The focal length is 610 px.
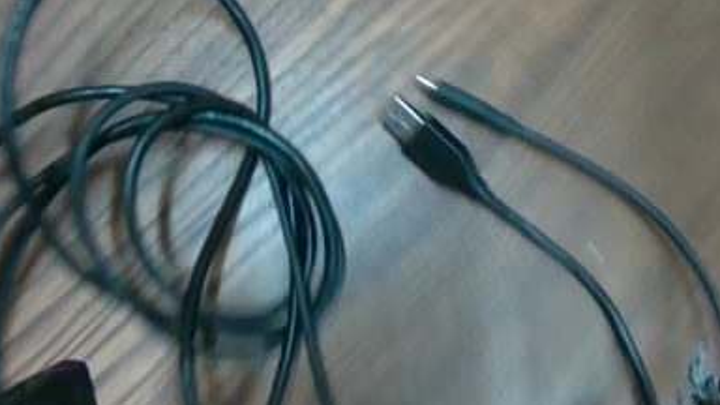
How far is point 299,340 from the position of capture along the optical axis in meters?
0.227

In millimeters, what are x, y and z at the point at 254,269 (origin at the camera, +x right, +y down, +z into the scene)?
(-39, 24, 229)

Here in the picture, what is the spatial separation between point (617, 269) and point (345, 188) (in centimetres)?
10.9

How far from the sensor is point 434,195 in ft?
0.761

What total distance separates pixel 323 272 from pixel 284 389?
1.73 inches

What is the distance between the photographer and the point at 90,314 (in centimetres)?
22.8

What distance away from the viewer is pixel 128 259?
0.753 feet

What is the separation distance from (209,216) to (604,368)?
0.159 metres

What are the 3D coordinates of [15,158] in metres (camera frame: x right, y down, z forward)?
(-0.127, -0.016, 0.233)

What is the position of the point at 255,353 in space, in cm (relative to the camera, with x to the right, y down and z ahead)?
(-3.7, 5.5, 22.6)

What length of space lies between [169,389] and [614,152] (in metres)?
0.189

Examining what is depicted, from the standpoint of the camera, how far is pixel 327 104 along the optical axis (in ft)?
0.772

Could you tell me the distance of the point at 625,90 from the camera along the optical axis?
0.236 metres

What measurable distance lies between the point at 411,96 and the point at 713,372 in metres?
0.157

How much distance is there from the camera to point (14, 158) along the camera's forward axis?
0.764 feet

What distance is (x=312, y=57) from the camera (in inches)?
9.33

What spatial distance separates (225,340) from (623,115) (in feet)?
0.575

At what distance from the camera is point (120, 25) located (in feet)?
0.781
